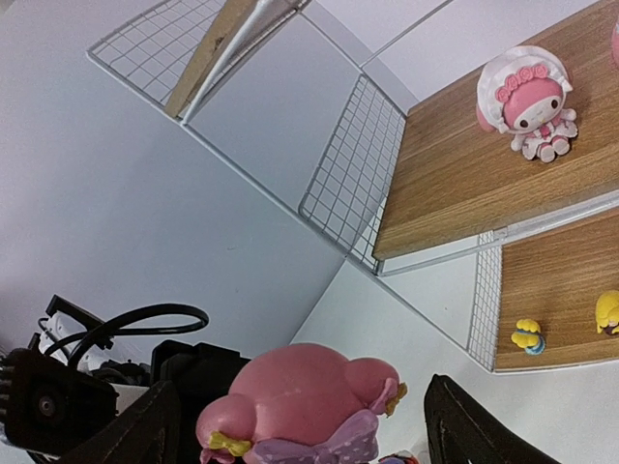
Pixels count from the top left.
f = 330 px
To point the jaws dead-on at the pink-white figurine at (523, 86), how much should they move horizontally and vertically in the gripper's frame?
right by 10.4 centimeters and up by 9.5 centimeters
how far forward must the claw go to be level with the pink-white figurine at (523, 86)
7.7 centimeters
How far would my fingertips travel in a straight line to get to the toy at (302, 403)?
2.5 centimeters
